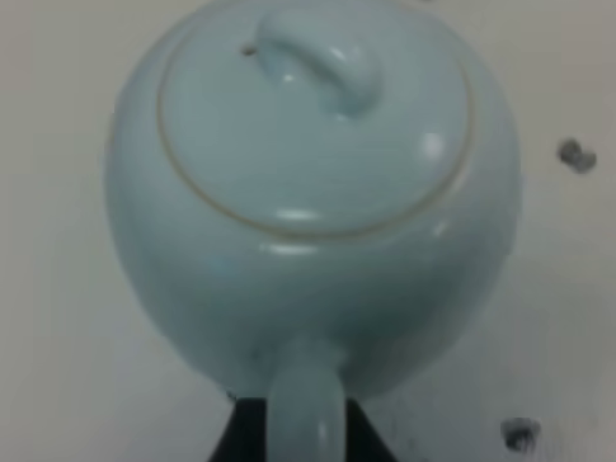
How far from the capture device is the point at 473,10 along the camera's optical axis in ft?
0.857

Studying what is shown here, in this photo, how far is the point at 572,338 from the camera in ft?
0.758

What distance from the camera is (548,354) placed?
23.1cm

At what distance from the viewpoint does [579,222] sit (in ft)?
0.783

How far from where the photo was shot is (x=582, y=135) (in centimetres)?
24.8

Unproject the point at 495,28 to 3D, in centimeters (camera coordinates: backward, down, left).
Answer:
(-25.8, -6.7, -6.2)

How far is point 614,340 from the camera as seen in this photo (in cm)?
22.9

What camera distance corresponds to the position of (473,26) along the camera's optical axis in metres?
0.260

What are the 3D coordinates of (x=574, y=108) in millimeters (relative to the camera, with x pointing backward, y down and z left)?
(-250, -39, -84)

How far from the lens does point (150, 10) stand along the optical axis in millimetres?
282

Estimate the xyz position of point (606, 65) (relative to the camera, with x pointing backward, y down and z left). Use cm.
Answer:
(-25.2, -5.3, -9.5)

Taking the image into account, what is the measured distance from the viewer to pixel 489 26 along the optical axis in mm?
259
